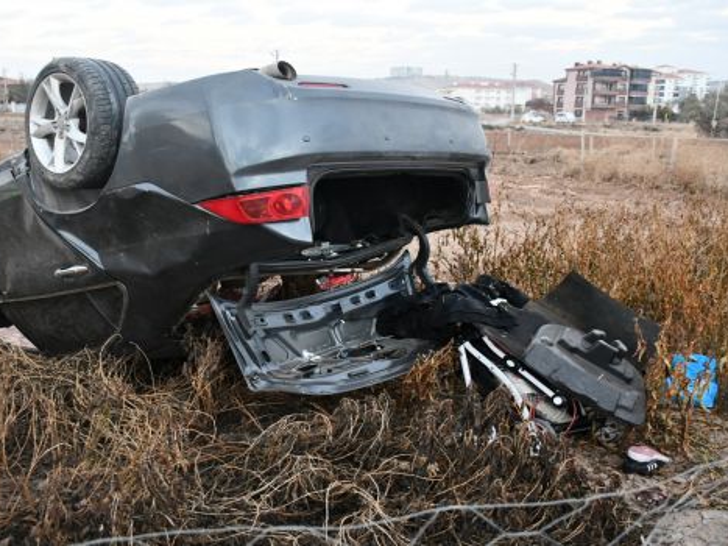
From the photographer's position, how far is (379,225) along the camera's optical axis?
4.22 meters

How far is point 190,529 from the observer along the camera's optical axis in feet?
8.99

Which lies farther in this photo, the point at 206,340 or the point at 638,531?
the point at 206,340

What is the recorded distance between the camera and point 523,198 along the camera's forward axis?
14.5 m

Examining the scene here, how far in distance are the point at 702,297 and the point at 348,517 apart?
8.90ft

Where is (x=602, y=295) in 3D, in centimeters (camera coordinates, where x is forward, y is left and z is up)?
(410, -116, -11)

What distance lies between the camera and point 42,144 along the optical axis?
12.1 feet

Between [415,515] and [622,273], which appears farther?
[622,273]

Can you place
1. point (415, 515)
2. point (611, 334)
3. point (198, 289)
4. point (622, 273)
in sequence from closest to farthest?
point (415, 515)
point (198, 289)
point (611, 334)
point (622, 273)

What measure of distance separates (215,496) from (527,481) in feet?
3.86

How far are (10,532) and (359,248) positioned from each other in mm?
1977

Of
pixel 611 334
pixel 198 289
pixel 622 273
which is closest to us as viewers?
pixel 198 289

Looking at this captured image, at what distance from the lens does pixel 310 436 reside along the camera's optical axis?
3.28 m

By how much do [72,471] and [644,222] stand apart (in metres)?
4.69

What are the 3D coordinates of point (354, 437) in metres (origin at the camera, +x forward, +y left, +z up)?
(3.27, 0.04, -0.65)

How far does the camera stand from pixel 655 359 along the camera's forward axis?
3.77 metres

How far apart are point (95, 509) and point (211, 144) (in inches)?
53.2

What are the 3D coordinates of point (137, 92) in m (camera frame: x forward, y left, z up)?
(3.48, 0.97, 0.77)

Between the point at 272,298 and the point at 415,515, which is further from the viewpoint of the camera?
the point at 272,298

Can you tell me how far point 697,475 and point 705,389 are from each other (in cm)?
46

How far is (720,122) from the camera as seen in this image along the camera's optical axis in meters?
44.0

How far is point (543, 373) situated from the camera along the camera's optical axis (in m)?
3.44

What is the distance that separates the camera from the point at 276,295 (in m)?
4.62
